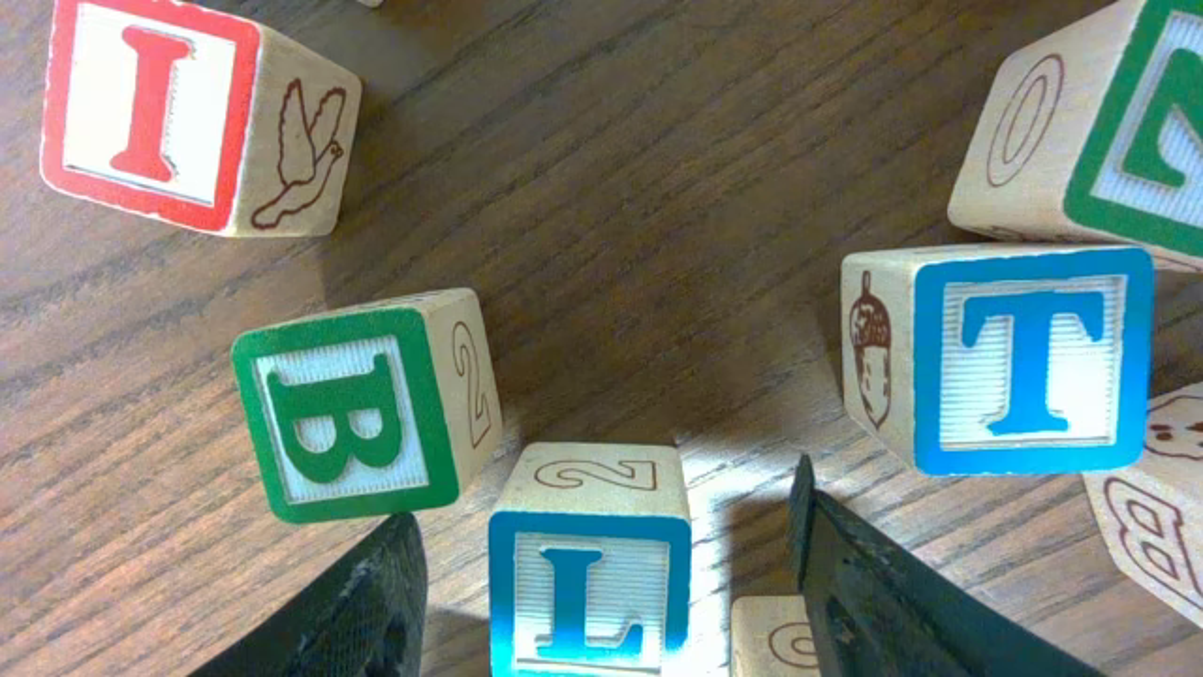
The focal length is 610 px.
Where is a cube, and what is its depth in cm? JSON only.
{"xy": [365, 377], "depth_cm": 8.4}
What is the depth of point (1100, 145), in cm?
7.5
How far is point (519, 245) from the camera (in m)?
0.11
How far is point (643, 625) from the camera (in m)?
0.09
